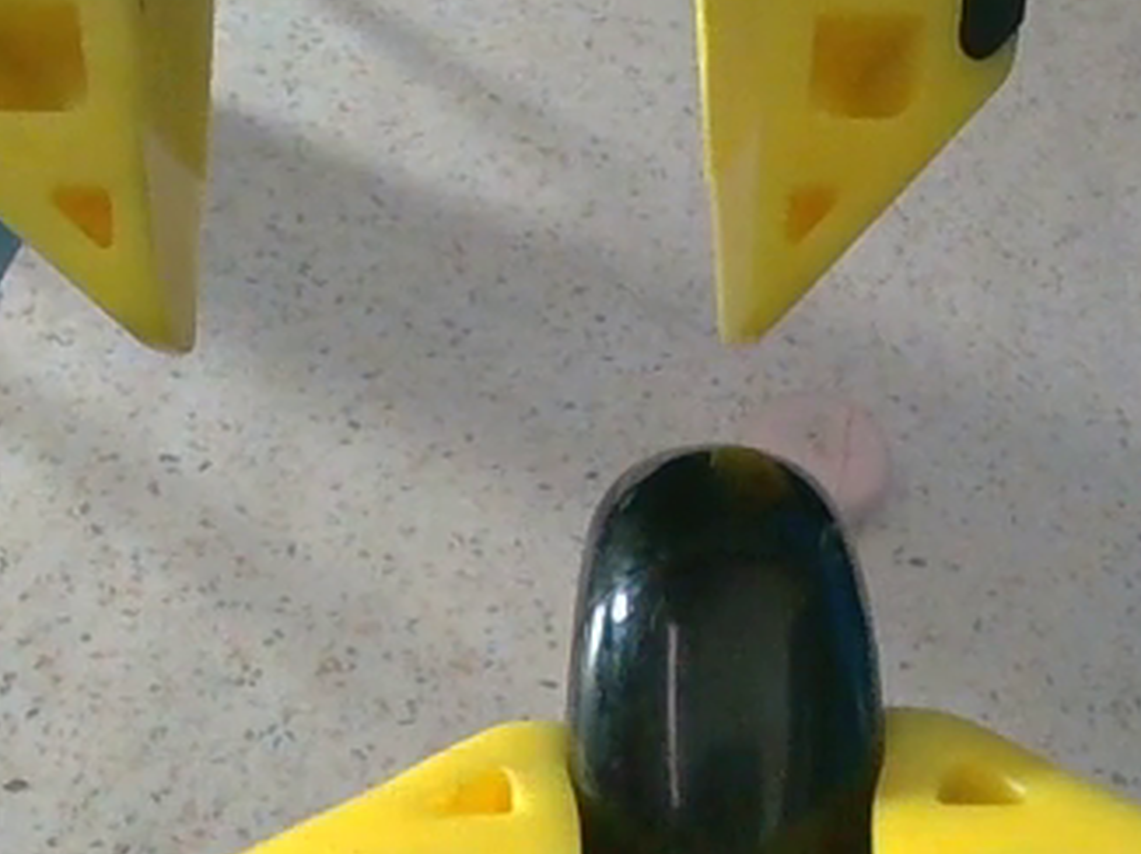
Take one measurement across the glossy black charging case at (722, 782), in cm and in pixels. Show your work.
True size ≈ 1.8 cm
Endpoints: (572, 782), (876, 782)
Size in pixels = 876 - 572 = 304 px
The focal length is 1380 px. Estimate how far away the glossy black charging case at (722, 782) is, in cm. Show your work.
Distance = focal length × true size / size in pixels = 1380 × 1.8 / 304 = 8.2 cm
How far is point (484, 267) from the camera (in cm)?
47.7
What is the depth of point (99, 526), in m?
0.375
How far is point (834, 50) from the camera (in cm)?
13.2
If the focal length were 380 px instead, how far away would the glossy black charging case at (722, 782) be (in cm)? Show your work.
Distance = focal length × true size / size in pixels = 380 × 1.8 / 304 = 2.2 cm
